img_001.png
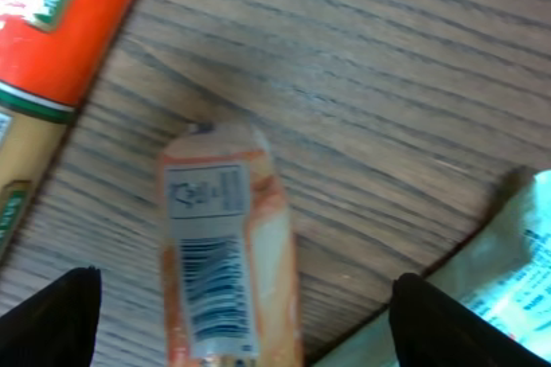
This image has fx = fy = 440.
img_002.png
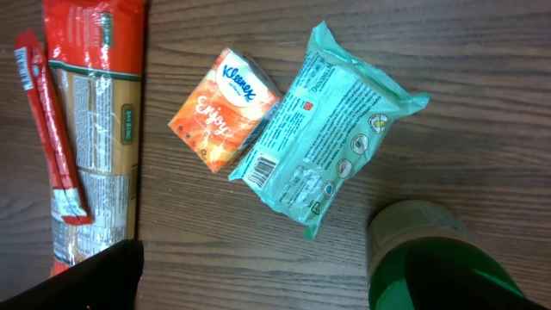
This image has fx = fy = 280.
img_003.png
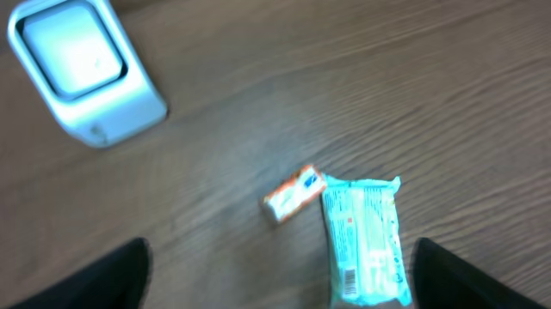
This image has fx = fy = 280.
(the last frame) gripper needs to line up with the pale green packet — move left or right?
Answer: Right
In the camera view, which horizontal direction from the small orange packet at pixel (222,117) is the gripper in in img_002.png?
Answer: Right
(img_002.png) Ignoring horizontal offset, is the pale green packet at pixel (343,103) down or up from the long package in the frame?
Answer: Down
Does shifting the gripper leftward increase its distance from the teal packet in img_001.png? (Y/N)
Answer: Y
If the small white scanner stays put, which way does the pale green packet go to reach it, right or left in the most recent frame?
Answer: Left
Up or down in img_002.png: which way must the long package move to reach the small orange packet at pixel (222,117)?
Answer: Down
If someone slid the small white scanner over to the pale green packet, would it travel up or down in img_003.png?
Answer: Down
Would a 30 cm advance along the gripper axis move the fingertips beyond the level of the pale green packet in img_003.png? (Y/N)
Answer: Y
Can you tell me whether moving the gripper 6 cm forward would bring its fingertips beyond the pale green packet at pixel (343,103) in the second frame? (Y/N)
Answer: N
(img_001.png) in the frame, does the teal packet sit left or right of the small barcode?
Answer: Right
